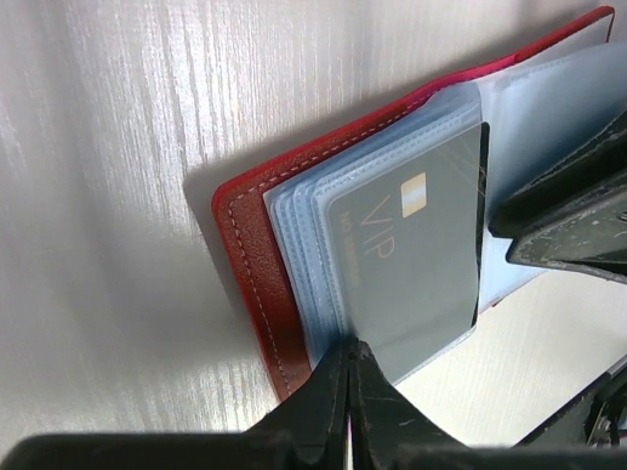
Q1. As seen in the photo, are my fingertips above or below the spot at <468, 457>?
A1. In the photo, the fingertips are above the spot at <468, 457>.

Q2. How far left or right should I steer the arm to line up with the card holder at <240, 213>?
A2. Just about 2.5 centimetres to the left.

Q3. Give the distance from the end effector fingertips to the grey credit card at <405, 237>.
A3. 4.1 centimetres away.

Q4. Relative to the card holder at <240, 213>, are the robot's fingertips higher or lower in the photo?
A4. The robot's fingertips are lower in the photo.

